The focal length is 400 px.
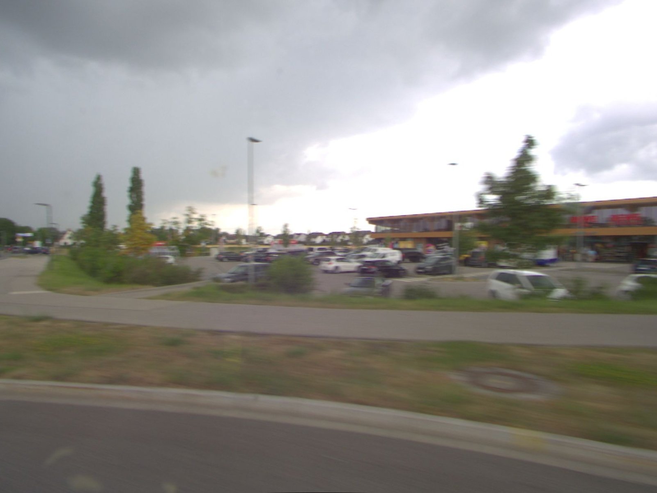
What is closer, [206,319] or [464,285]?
[206,319]

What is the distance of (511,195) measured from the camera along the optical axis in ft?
43.0

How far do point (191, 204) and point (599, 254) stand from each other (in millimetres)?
60658

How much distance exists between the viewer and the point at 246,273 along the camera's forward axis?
23638mm

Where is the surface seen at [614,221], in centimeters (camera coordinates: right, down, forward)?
(3518, -298, 5095)

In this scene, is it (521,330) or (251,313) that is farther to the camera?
(251,313)

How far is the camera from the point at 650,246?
169ft

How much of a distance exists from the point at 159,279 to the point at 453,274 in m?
27.0

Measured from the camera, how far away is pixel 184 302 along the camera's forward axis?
10564 mm

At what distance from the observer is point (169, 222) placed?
20577 mm

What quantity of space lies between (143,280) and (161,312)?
29.6 feet

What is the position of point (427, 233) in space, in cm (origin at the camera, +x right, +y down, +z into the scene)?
(1819, -223, 7493)

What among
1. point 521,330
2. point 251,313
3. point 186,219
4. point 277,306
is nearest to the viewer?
point 521,330

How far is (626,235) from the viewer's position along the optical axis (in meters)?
49.9

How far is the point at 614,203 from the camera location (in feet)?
185

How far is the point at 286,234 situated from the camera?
5235cm

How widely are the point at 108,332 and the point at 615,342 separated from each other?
26.6ft

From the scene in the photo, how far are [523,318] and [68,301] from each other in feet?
36.9

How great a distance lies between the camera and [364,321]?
26.3 ft

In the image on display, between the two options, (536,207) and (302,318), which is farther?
(536,207)

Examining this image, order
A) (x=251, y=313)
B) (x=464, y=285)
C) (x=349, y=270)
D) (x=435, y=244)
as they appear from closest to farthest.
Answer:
(x=251, y=313)
(x=464, y=285)
(x=349, y=270)
(x=435, y=244)

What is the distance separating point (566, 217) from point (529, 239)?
1329 mm

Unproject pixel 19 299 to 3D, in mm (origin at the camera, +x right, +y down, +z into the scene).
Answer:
(-8731, 1435, 11064)
